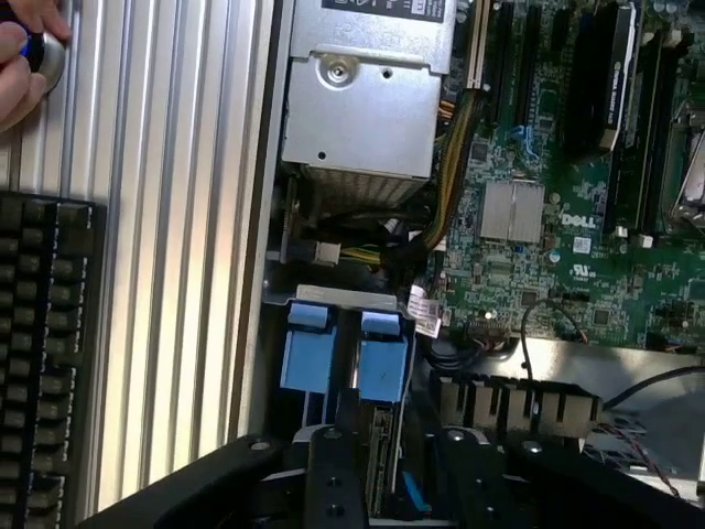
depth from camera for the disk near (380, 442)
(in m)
0.20 m.
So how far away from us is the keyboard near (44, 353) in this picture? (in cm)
33 cm.
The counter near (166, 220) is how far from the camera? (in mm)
351 mm.
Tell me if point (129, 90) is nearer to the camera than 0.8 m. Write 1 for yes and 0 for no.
1
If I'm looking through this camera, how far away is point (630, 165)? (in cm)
31 cm.
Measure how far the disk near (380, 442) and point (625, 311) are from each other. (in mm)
245 mm.
